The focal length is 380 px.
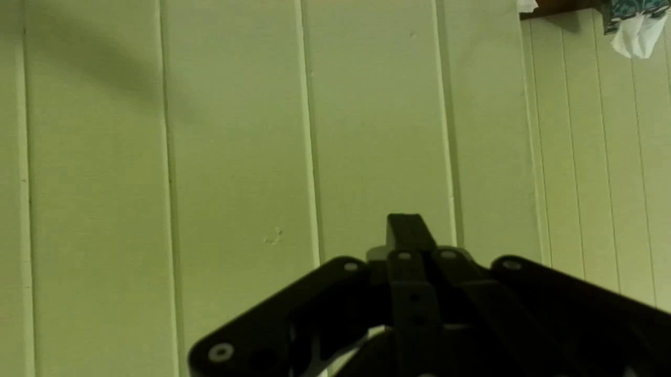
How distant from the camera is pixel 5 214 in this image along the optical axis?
267 mm

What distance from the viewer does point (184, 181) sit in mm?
304

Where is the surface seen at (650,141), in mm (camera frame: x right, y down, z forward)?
(857, -135, 1058)

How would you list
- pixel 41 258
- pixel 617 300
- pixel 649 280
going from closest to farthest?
pixel 617 300 < pixel 41 258 < pixel 649 280

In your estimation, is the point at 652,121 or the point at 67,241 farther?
the point at 652,121

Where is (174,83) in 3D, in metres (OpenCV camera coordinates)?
(-0.129, -0.085, 0.305)

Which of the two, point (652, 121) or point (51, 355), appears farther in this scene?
point (652, 121)

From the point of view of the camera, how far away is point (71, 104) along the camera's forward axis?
0.282m

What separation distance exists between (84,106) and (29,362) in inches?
7.29

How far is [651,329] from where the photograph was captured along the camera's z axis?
3.62 inches

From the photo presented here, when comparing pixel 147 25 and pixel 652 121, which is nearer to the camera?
pixel 147 25

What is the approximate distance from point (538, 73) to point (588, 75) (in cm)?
13.2

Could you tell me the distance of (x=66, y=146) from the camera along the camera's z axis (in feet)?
0.921

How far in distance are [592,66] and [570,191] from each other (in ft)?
1.181

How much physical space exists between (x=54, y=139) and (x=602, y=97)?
126.5 cm

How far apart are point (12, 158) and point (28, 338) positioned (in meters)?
0.127

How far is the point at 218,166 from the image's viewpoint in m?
0.313

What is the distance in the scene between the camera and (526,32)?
3.686 ft

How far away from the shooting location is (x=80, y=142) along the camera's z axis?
283 millimetres

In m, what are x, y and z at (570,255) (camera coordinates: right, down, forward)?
(0.657, 0.185, 1.092)

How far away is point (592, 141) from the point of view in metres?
1.086

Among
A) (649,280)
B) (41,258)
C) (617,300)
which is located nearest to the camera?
(617,300)

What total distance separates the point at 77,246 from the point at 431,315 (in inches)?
11.19
